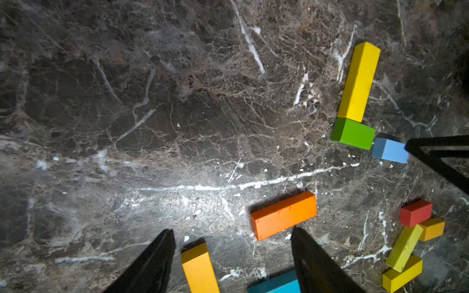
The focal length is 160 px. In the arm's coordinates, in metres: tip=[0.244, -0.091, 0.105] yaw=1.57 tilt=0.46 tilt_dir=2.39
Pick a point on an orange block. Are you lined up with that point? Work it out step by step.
Orange block: pixel (285, 214)
Going straight down, the gripper lands at: (203, 179)
Error right in the picture ≈ 0.099 m
Error up in the picture ≈ -0.048 m
Picture right, in the arm's axes = (cos(yaw), sin(yaw)) = (cos(1.57), sin(1.57)) = (0.001, 1.000)
Picture up, in the arm's axes = (-sin(yaw), cos(yaw)) = (-1.000, 0.001)
Move = error right × picture right + error up × picture up = 0.099 × (0.001, 1.000) + (-0.048) × (-1.000, 0.001) = (0.048, 0.099) m
Goal = tip + move = (0.244, -0.091) + (0.048, 0.099) = (0.292, 0.008) m
Distance to move = √(0.048² + 0.099²) = 0.110 m
Lined up (within 0.02 m)? 0.110 ≥ 0.02, so no
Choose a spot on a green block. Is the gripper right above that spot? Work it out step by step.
Green block: pixel (355, 134)
Going straight down, the gripper lands at: (203, 179)
Error right in the picture ≈ 0.200 m
Error up in the picture ≈ 0.042 m
Picture right, in the arm's axes = (cos(yaw), sin(yaw)) = (cos(1.57), sin(1.57)) = (0.001, 1.000)
Picture up, in the arm's axes = (-sin(yaw), cos(yaw)) = (-1.000, 0.001)
Move = error right × picture right + error up × picture up = 0.200 × (0.001, 1.000) + 0.042 × (-1.000, 0.001) = (-0.042, 0.200) m
Goal = tip + move = (0.244, -0.091) + (-0.042, 0.200) = (0.202, 0.109) m
Distance to move = √((-0.042)² + 0.200²) = 0.204 m
Lined up (within 0.02 m)? 0.204 ≥ 0.02, so no
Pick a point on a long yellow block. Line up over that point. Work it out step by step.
Long yellow block: pixel (408, 239)
Going straight down, the gripper lands at: (203, 179)
Error right in the picture ≈ 0.367 m
Error up in the picture ≈ -0.144 m
Picture right, in the arm's axes = (cos(yaw), sin(yaw)) = (cos(1.57), sin(1.57)) = (0.001, 1.000)
Picture up, in the arm's axes = (-sin(yaw), cos(yaw)) = (-1.000, 0.001)
Move = error right × picture right + error up × picture up = 0.367 × (0.001, 1.000) + (-0.144) × (-1.000, 0.001) = (0.144, 0.367) m
Goal = tip + move = (0.244, -0.091) + (0.144, 0.367) = (0.388, 0.276) m
Distance to move = √(0.144² + 0.367²) = 0.394 m
Already lined up (within 0.02 m)? 0.394 ≥ 0.02, so no
